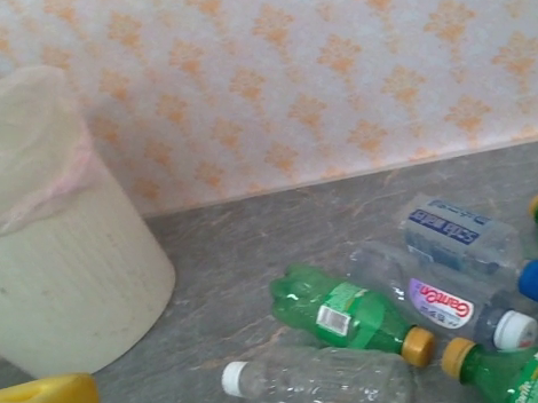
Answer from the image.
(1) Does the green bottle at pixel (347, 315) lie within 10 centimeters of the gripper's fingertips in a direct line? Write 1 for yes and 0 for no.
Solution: 0
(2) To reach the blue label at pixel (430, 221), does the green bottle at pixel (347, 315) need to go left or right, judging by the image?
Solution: right
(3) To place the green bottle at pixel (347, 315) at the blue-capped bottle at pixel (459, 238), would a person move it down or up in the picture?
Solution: up
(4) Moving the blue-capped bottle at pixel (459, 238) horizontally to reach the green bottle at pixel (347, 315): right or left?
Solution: left
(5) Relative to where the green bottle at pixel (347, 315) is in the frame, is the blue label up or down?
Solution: up
